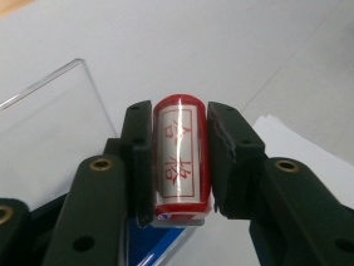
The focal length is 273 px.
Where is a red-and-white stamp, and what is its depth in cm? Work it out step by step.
Location: (181, 156)
Edge pixels: (182, 94), (182, 223)
Apparent size = 223 − 94 = 129 px
Real size ≈ 5.1 cm
Depth = focal length × real size ÷ apparent size = 273 × 5.1 ÷ 129 = 10.8 cm
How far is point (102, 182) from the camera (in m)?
0.07
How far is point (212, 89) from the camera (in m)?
0.29
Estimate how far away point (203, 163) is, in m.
0.10
